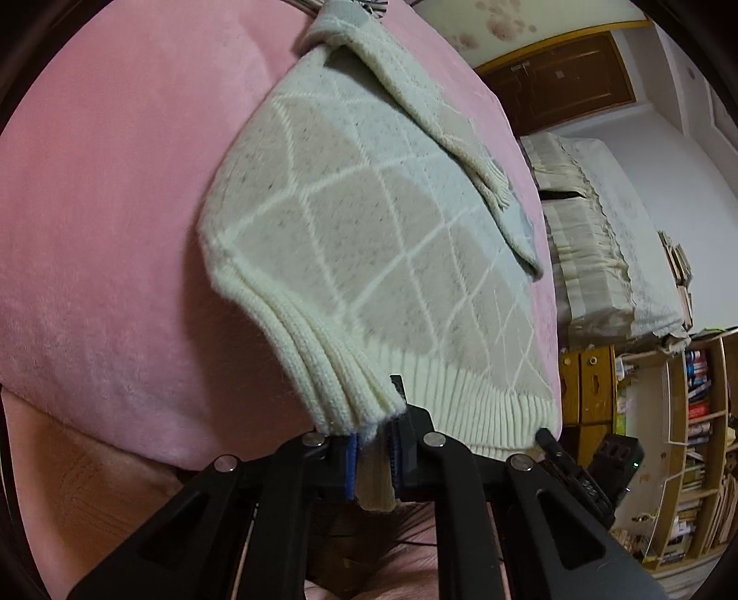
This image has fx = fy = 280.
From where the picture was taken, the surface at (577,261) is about 1087 millimeters away.
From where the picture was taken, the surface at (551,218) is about 1243 millimeters away.
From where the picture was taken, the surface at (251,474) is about 66 millimeters away.
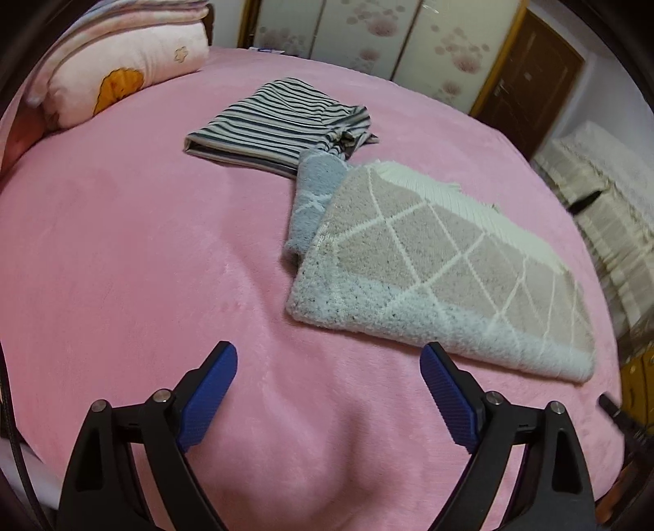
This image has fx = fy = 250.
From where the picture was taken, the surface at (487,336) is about 182 millimeters away.
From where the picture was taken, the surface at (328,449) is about 133 millimeters away.
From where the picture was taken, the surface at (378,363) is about 175 millimeters away.
